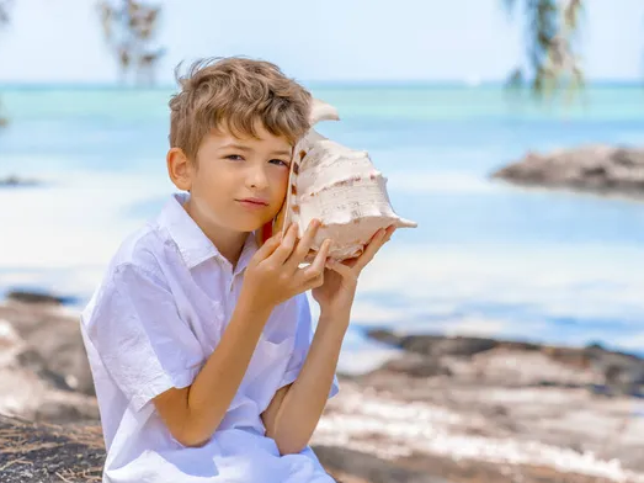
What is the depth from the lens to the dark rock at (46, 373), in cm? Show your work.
Edge pixels: (16, 355), (72, 389)
Actual size across the view ~ 31.4 cm
Size in the image = sqrt((72 - 16)**2 + (389 - 355)**2) = 66 px
Focal length ~ 960 px
Depth = focal length * actual size / size in the image = 960 * 31.4 / 66 = 456.7 cm
